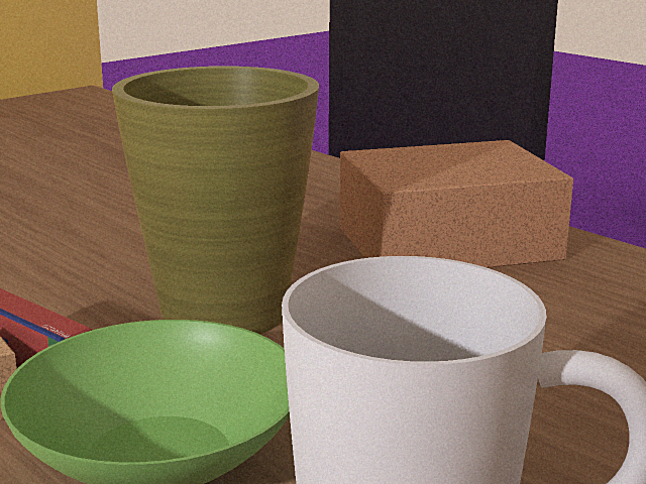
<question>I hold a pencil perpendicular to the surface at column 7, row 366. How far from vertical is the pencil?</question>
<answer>90°.</answer>
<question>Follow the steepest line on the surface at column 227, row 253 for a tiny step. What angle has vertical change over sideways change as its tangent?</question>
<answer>81°.</answer>
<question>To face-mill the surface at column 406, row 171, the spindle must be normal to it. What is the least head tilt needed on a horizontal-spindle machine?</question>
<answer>90°.</answer>
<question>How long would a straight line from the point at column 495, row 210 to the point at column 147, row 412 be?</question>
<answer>0.230 metres.</answer>
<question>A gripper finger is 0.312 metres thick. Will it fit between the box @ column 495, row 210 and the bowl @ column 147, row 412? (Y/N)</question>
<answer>N.</answer>
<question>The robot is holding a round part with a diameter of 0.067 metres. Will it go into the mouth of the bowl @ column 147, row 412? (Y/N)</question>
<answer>Y.</answer>
